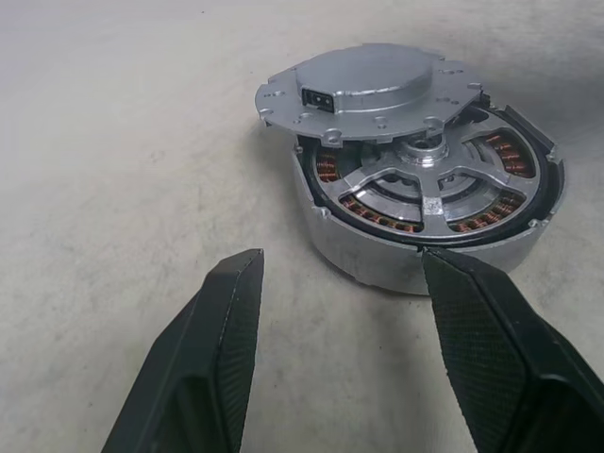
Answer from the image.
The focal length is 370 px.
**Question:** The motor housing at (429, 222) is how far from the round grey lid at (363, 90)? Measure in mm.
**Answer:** 49

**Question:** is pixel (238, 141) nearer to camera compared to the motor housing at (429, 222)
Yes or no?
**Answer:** no

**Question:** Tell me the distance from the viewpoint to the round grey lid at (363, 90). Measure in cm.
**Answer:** 12.1

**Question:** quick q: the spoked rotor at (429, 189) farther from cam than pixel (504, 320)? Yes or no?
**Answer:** yes

